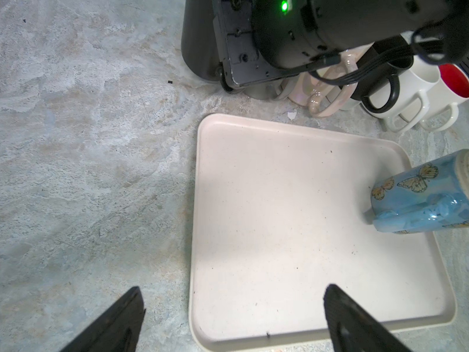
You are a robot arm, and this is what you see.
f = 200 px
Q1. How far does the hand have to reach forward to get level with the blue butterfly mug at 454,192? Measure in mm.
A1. 130 millimetres

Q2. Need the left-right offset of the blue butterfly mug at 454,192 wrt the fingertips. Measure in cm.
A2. 25.1 centimetres right

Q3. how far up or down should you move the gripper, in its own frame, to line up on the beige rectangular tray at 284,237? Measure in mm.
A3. 96 millimetres down

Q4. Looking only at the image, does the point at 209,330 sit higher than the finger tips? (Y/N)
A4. N

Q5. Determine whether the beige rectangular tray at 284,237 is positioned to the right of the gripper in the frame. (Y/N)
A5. Y

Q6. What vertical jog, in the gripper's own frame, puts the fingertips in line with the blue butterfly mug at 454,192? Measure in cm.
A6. 2.5 centimetres down

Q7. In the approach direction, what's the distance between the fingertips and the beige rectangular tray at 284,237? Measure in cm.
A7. 14.0 centimetres

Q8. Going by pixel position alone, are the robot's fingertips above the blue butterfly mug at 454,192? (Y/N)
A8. N

